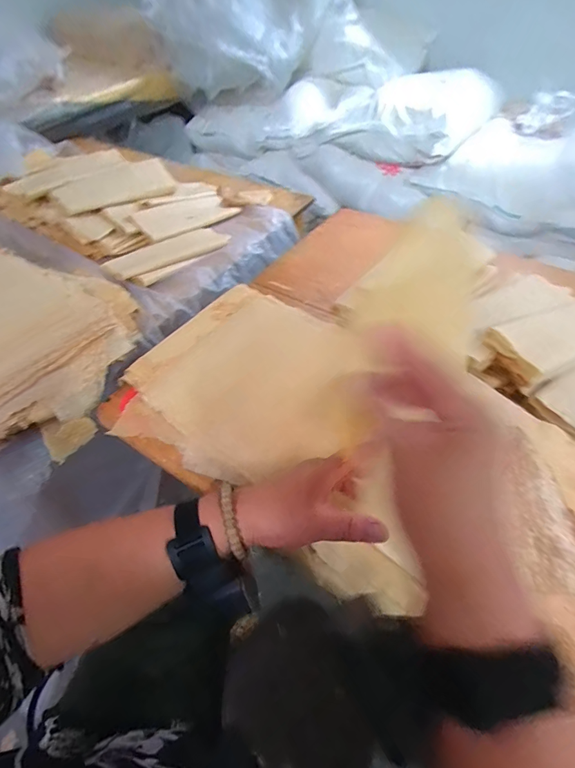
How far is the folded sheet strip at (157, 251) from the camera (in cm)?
81.8
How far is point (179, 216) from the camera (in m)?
0.92
